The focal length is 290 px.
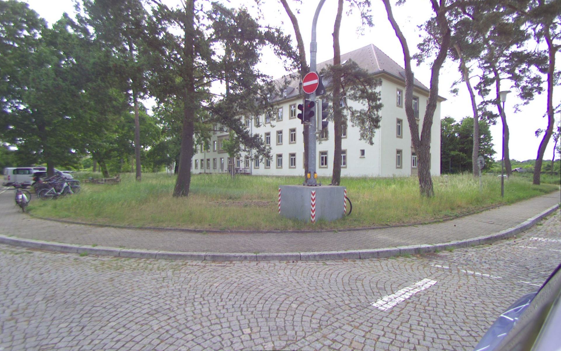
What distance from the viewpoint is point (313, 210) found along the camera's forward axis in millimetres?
7574

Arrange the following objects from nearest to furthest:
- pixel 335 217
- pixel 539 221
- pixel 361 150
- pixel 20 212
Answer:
pixel 335 217
pixel 539 221
pixel 20 212
pixel 361 150

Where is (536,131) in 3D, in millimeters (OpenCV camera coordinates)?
(62840, -10387, 72003)

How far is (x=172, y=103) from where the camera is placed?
9283mm

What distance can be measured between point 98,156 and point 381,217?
41882mm

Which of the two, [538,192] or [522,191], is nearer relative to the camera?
[522,191]

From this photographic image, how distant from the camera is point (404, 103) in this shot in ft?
115

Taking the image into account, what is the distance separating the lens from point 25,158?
65.3ft

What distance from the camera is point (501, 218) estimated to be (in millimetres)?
9580

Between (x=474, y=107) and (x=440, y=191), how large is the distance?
13288mm

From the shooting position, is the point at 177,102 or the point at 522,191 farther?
the point at 522,191

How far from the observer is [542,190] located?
21.7 meters

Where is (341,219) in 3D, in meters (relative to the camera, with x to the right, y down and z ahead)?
(1.73, 1.18, 8.24)

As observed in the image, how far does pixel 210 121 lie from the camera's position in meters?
13.3

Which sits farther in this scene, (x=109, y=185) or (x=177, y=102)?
(x=109, y=185)

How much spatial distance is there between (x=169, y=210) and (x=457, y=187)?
1277cm

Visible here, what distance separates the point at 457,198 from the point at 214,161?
53401 mm

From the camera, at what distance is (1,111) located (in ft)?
58.2

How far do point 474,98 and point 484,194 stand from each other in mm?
12331

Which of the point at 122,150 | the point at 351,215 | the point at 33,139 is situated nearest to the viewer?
the point at 351,215

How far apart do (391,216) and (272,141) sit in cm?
3787

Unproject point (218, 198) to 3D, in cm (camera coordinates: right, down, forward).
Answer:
(-290, 102, 1347)

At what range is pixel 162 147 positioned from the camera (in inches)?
2082
